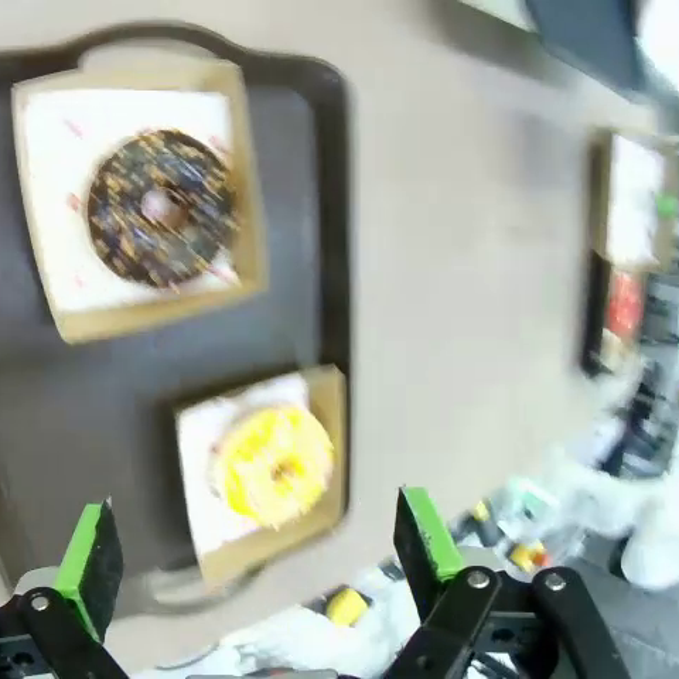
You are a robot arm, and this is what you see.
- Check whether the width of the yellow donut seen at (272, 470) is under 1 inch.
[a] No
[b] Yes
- a
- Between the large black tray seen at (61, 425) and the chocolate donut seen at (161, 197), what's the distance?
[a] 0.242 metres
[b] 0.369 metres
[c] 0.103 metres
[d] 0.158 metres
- d
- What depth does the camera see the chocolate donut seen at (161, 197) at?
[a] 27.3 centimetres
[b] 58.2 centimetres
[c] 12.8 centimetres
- a
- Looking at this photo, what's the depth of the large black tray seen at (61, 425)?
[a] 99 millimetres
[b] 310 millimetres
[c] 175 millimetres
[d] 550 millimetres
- b
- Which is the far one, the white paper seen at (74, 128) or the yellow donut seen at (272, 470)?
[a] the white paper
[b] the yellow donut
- b
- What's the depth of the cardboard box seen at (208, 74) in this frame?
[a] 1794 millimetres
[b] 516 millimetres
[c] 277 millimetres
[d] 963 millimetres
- c
